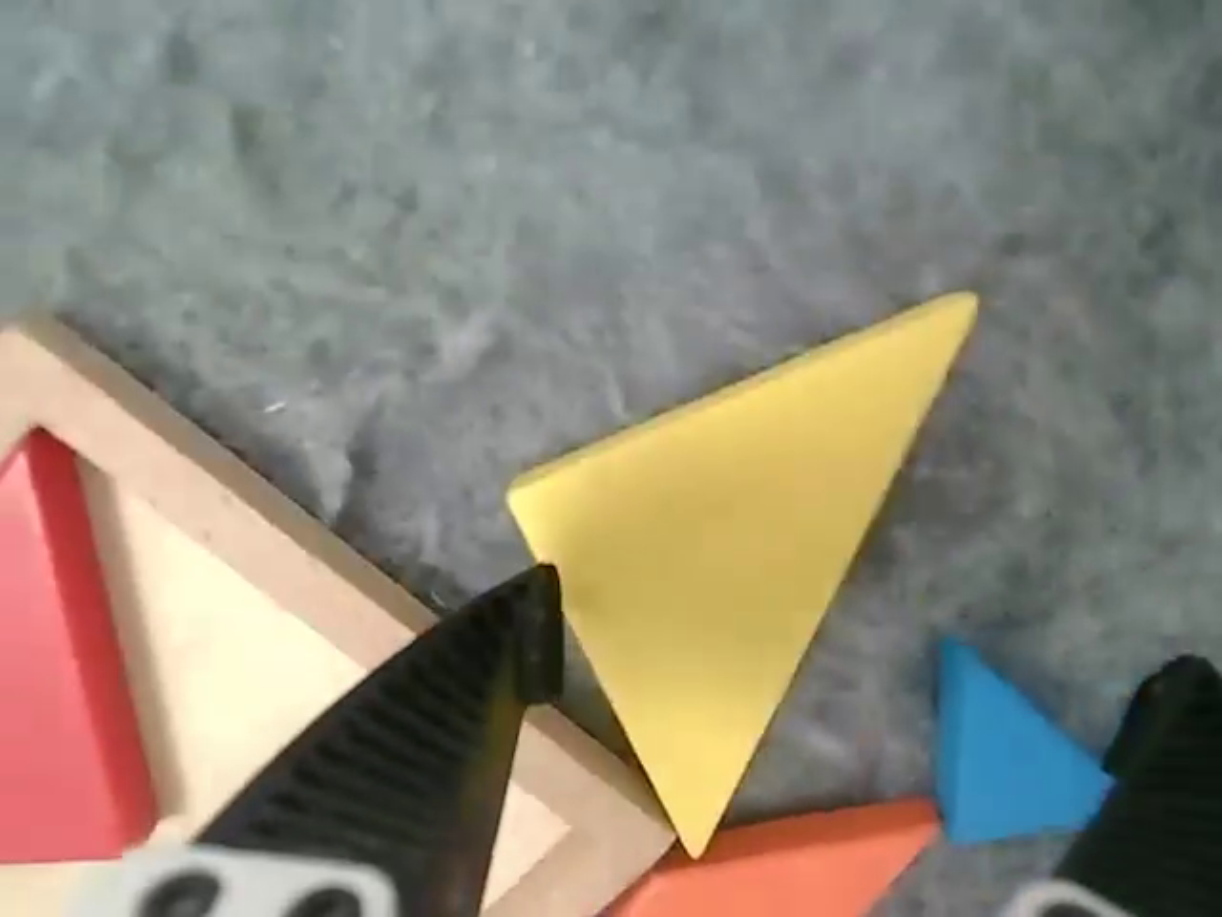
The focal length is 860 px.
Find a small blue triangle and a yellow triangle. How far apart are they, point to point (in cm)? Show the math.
Small blue triangle: pixel (1003, 767), depth ≈ 13.8 cm
Yellow triangle: pixel (745, 537), depth ≈ 12.8 cm
Difference in the image plane ≈ 5.6 cm
Depth difference = 13.8 - 12.8 = 1.0 cm
Total distance = √(difference in the image plane² + depth difference²) = √(5.6² + 1.0²) = 5.7 cm
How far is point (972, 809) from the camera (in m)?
0.14
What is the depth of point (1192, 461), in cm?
13.3
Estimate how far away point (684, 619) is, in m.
0.13
